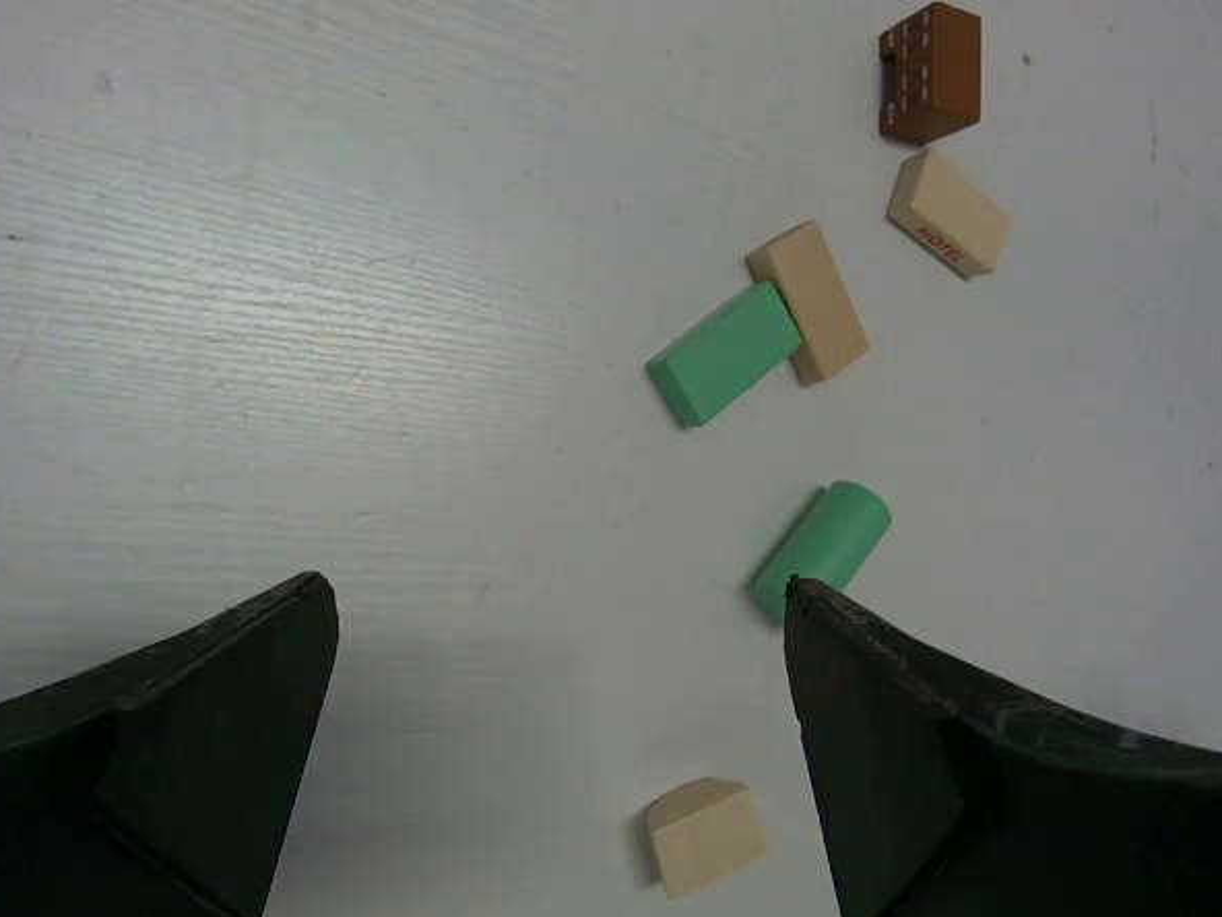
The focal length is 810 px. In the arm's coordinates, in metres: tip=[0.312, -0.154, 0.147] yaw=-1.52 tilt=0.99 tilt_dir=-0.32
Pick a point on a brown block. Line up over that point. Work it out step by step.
Brown block: at (927, 50)
Where the gripper would land: (379, 556)
Error right in the image ≈ 0.217 m
Error up in the image ≈ 0.205 m
Image right, in the arm's axes = (cos(yaw), sin(yaw)) = (cos(-1.52), sin(-1.52)) = (0.051, -0.999)
Image up, in the arm's axes = (-sin(yaw), cos(yaw)) = (0.999, 0.051)
Move = error right × image right + error up × image up = 0.217 × (0.051, -0.999) + 0.205 × (0.999, 0.051) = (0.216, -0.206) m
Goal = tip + move = (0.312, -0.154) + (0.216, -0.206) = (0.528, -0.360) m
Length of the move = √(0.216² + (-0.206)²) = 0.298 m
Lined up to begin with (within 0.02 m)? 0.298 ≥ 0.02, so no
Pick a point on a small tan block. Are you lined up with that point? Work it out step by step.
Small tan block: at (704, 825)
Where the gripper would land: (379, 556)
Error right in the image ≈ 0.124 m
Error up in the image ≈ -0.107 m
Image right, in the arm's axes = (cos(yaw), sin(yaw)) = (cos(-1.52), sin(-1.52)) = (0.051, -0.999)
Image up, in the arm's axes = (-sin(yaw), cos(yaw)) = (0.999, 0.051)
Move = error right × image right + error up × image up = 0.124 × (0.051, -0.999) + (-0.107) × (0.999, 0.051) = (-0.101, -0.129) m
Goal = tip + move = (0.312, -0.154) + (-0.101, -0.129) = (0.211, -0.283) m
Length of the move = √((-0.101)² + (-0.129)²) = 0.164 m
Lined up (within 0.02 m)? 0.164 ≥ 0.02, so no
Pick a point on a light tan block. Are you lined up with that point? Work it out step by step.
Light tan block: at (795, 259)
Where the gripper would land: (379, 556)
Error right in the image ≈ 0.159 m
Error up in the image ≈ 0.114 m
Image right, in the arm's axes = (cos(yaw), sin(yaw)) = (cos(-1.52), sin(-1.52)) = (0.051, -0.999)
Image up, in the arm's axes = (-sin(yaw), cos(yaw)) = (0.999, 0.051)
Move = error right × image right + error up × image up = 0.159 × (0.051, -0.999) + 0.114 × (0.999, 0.051) = (0.122, -0.153) m
Goal = tip + move = (0.312, -0.154) + (0.122, -0.153) = (0.434, -0.307) m
Length of the move = √(0.122² + (-0.153)²) = 0.196 m
Lined up (within 0.02 m)? 0.196 ≥ 0.02, so no
